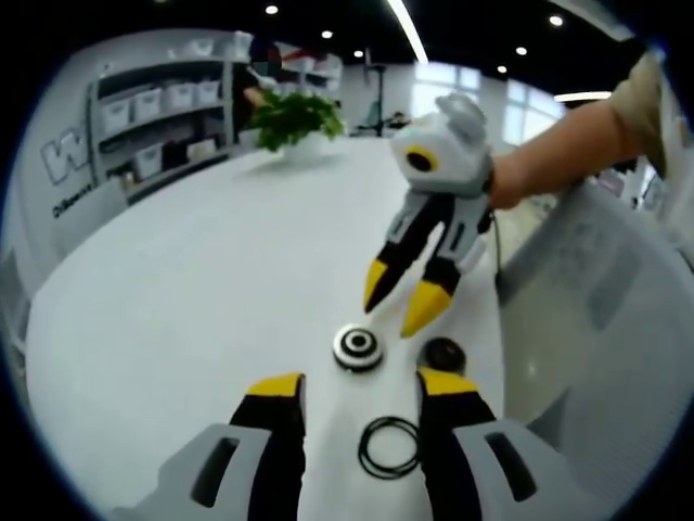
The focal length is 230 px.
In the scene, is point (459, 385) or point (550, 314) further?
point (550, 314)

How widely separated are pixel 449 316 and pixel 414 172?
5.96 inches

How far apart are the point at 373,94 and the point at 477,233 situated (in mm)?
5011

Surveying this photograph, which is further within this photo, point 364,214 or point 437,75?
point 437,75

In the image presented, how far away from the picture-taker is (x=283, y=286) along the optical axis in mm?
263

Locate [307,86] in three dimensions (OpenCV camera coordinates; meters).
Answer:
(-0.779, -2.896, 2.813)

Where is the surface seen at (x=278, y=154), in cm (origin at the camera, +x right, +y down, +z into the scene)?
(-39.6, -57.0, 102.9)

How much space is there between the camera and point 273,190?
546 millimetres

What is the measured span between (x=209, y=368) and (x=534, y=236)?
1.331 feet

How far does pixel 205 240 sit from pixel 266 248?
0.14 meters

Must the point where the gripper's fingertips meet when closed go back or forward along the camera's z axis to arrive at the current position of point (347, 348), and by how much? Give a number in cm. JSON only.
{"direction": "forward", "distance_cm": 6.1}

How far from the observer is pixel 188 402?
136 mm

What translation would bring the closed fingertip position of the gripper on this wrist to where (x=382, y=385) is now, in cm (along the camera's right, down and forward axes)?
(1.8, 3.8, 5.4)

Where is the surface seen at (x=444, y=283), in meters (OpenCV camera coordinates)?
(0.067, 0.013, 0.166)

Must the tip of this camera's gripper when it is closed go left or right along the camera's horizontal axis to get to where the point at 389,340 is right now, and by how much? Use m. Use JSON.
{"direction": "right", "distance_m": 0.028}

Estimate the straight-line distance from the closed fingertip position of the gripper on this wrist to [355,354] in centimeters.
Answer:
6.0

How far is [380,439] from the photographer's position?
13.3 cm

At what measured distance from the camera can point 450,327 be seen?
0.22 metres

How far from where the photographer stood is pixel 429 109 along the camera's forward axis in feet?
12.55

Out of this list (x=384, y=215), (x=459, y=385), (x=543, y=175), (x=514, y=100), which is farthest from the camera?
(x=514, y=100)

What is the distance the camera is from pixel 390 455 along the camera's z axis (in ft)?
0.40

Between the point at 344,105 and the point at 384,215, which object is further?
the point at 344,105

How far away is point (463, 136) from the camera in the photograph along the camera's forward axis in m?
0.14

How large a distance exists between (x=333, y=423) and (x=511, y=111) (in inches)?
217.82

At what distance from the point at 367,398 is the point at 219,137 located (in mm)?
3029

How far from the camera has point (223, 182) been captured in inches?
25.74

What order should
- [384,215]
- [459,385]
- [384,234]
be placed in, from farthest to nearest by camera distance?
[384,215] → [384,234] → [459,385]
